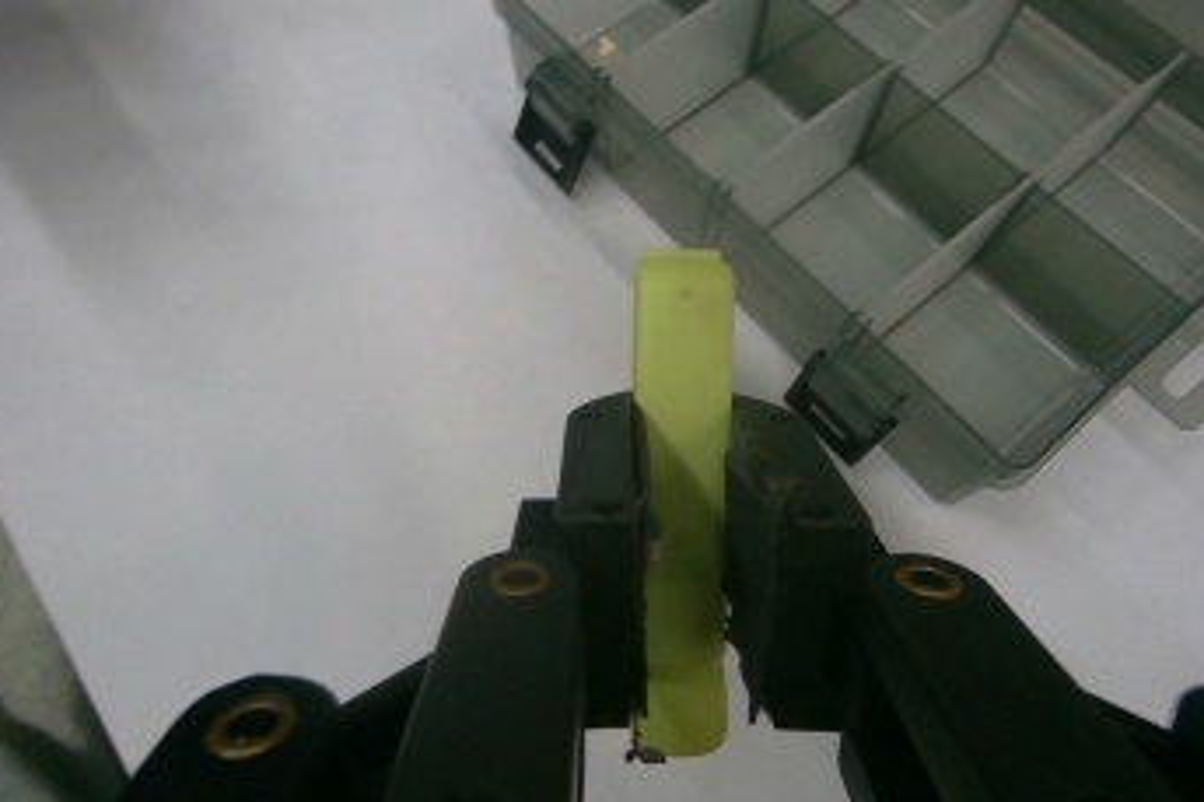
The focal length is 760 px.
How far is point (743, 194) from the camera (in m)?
0.198
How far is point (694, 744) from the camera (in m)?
0.097
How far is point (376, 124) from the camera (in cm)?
25.1
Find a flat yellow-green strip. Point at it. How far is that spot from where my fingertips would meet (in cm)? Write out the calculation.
Where the fingertips would meet: pixel (663, 478), depth ≈ 11.2 cm
Flat yellow-green strip: pixel (680, 436), depth ≈ 9.1 cm
Ahead = object depth - fingertip depth = 9.1 - 11.2 = -2.1 cm
Right of the fingertips ≈ 0.0 cm
Down from the fingertips ≈ -0.7 cm
Distance = sqrt(ahead^2 + right^2 + down^2) = sqrt((-2.1)^2 + 0.0^2 + (-0.7)^2) = 2.2 cm
